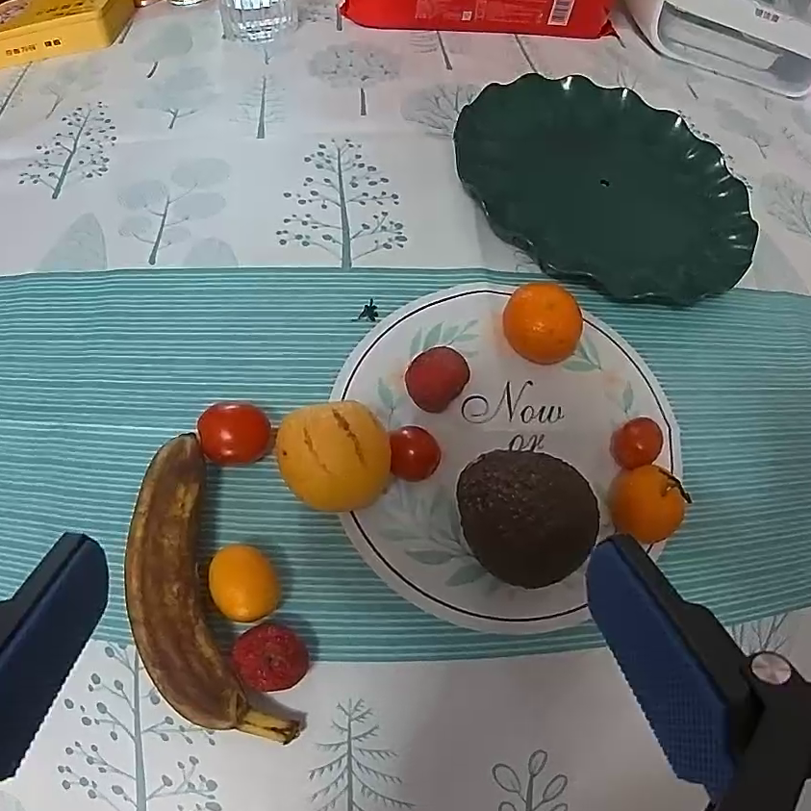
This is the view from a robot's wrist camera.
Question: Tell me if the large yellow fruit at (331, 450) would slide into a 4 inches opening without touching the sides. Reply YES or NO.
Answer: YES

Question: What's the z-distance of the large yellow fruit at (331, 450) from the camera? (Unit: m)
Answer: 0.252 metres

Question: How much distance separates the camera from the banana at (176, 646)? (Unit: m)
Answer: 0.228 metres

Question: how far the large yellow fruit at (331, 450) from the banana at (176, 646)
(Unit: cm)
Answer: 10.9 centimetres

